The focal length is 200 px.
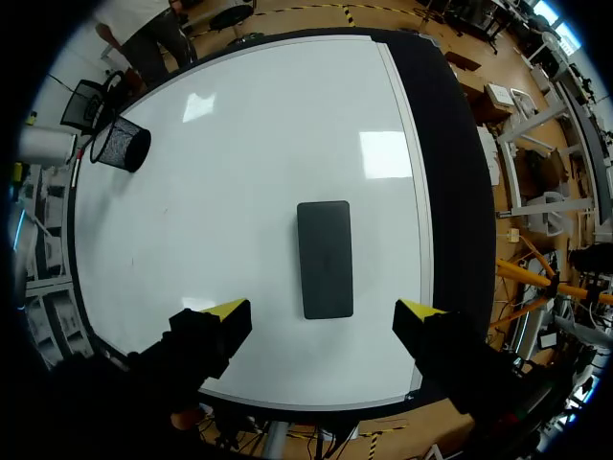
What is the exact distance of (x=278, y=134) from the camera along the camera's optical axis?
0.717ft

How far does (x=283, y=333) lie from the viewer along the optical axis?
21.8cm

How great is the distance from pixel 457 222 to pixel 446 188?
4.5cm

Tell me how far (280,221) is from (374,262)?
0.112 metres

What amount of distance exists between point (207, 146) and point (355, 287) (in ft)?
0.850

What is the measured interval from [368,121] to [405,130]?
4.8 cm

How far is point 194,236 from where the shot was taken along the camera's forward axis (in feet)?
0.735

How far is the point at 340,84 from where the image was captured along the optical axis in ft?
0.706

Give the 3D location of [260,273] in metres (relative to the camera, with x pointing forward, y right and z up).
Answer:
(0.219, -0.066, -0.049)

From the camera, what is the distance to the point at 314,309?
0.177 meters

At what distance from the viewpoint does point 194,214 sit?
0.224 metres

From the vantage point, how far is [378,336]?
212mm

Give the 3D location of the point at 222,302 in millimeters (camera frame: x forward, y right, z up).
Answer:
(222, -121, -91)

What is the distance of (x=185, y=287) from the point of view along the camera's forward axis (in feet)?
0.740

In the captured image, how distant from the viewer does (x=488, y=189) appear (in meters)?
0.208

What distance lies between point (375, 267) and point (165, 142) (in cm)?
35.6

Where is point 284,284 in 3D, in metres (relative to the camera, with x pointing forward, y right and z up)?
(0.218, -0.037, -0.060)

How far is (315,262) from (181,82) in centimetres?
39.3
